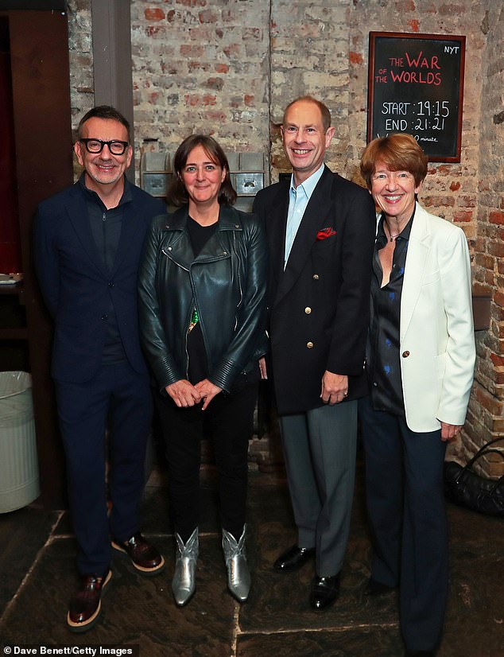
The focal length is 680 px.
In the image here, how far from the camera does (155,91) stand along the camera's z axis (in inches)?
150

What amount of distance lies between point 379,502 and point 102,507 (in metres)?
1.10

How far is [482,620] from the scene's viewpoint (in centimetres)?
264

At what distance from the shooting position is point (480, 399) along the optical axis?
3891 millimetres

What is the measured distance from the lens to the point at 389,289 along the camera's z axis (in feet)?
7.80

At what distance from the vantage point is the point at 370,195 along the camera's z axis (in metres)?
2.53

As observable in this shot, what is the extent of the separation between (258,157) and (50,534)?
7.26 ft

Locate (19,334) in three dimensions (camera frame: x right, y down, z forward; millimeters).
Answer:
(-1148, 29, 3369)

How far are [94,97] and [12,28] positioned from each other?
0.45m

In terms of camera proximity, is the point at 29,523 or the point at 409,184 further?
the point at 29,523

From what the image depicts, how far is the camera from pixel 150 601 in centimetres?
276

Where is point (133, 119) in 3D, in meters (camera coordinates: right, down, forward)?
(-0.66, -1.16, 3.78)

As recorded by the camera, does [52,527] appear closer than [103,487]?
No

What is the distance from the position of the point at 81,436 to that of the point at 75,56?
1.74 metres

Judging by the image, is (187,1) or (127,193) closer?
(127,193)

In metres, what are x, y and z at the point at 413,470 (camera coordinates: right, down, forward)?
(0.55, 0.49, 2.34)

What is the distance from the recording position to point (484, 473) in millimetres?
3793

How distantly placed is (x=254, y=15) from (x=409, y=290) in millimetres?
2217

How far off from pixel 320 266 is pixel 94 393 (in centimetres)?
100

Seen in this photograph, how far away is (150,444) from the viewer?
12.8 feet

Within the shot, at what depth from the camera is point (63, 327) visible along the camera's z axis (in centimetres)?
264
